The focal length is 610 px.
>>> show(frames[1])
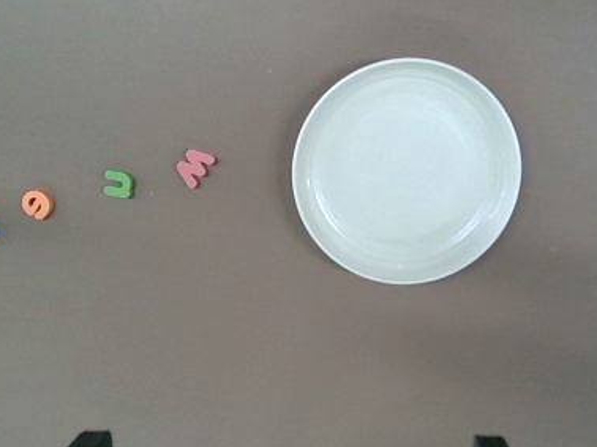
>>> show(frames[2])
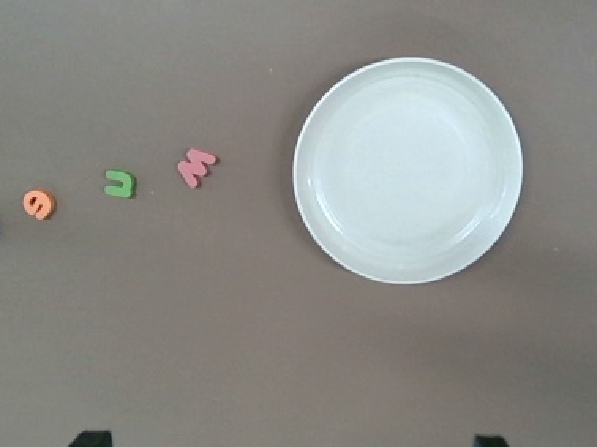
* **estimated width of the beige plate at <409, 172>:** 19.9 cm
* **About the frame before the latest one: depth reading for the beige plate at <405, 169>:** 54.8 cm
